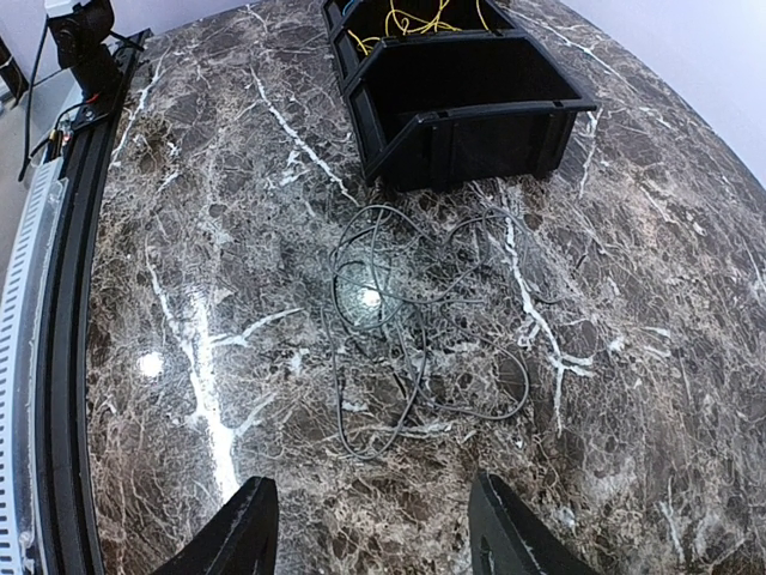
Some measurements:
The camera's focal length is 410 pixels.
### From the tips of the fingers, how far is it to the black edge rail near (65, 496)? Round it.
27 centimeters

